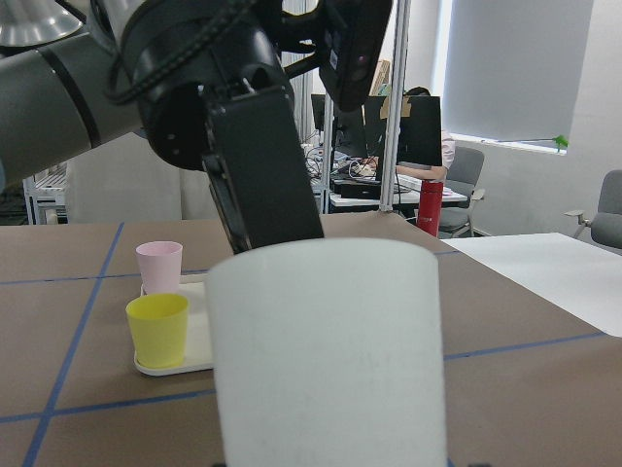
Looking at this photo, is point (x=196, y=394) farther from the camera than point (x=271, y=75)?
yes
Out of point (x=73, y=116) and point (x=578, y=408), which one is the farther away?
point (x=578, y=408)
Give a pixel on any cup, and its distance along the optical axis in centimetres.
(x=330, y=349), 11.0 cm
